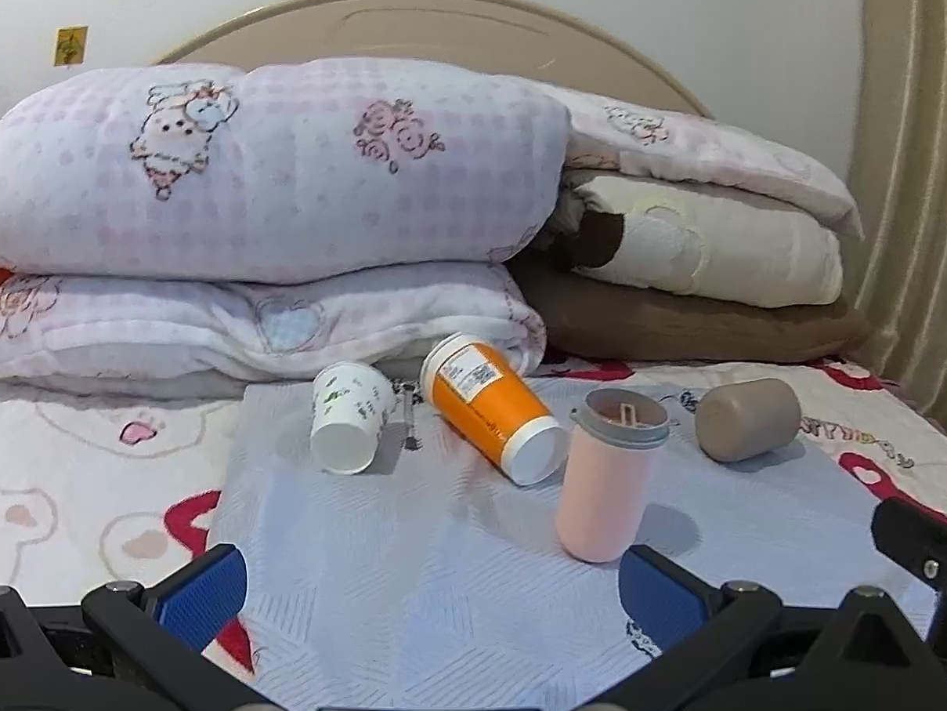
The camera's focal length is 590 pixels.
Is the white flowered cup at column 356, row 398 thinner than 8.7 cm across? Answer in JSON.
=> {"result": true}
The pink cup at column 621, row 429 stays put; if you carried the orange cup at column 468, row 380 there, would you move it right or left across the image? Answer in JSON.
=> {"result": "right"}
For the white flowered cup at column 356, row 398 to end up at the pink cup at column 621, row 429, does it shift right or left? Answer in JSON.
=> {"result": "right"}
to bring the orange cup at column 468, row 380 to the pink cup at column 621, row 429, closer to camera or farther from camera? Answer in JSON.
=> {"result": "closer"}
